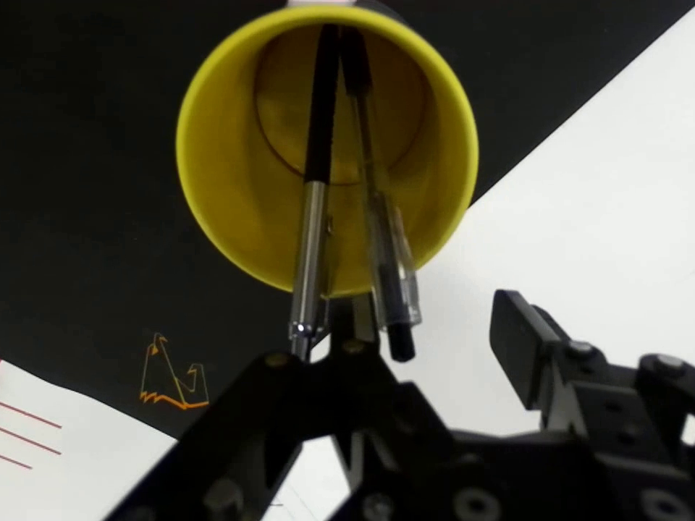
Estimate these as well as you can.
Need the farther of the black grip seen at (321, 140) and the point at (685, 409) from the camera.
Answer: the black grip seen at (321, 140)
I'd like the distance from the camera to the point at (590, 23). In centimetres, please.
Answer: 21.7 cm
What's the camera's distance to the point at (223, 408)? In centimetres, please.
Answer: 10.0 cm
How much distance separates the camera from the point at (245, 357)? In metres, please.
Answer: 0.329 m
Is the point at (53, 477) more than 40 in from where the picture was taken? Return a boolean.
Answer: false
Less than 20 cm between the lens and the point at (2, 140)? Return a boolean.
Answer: false
